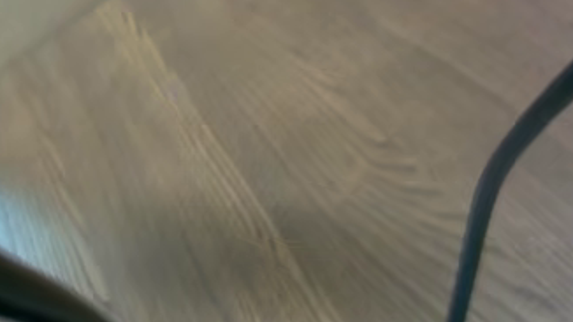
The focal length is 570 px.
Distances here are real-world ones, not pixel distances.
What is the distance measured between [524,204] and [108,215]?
0.364 m

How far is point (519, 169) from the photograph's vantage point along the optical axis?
0.470m

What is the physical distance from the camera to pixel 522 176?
18.32 inches

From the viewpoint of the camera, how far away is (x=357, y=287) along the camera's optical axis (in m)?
0.443

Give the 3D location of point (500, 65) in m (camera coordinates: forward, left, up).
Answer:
(0.535, -0.176, 0.078)

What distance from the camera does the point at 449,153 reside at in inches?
19.50

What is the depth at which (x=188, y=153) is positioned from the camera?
0.575 meters

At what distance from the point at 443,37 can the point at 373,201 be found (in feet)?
0.605

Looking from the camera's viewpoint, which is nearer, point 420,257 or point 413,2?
point 420,257

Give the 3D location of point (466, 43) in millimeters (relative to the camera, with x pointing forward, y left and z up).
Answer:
(562, -156, 103)

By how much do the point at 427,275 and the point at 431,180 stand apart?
3.28 inches

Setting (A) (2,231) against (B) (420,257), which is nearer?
(B) (420,257)

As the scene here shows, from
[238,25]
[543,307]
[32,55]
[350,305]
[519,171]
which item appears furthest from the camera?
[32,55]

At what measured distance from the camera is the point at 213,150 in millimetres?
569

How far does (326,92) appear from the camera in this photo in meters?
0.573

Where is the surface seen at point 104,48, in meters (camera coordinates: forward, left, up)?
(0.732, 0.239, 0.148)

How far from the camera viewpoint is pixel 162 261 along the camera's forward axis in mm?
505

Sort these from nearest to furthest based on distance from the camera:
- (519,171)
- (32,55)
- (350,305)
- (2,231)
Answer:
(350,305), (519,171), (2,231), (32,55)

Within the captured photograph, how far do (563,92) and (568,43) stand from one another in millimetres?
68

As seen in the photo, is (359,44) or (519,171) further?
(359,44)

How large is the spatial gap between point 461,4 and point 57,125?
0.456m

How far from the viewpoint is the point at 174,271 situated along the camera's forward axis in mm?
493

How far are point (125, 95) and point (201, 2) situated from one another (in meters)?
0.159
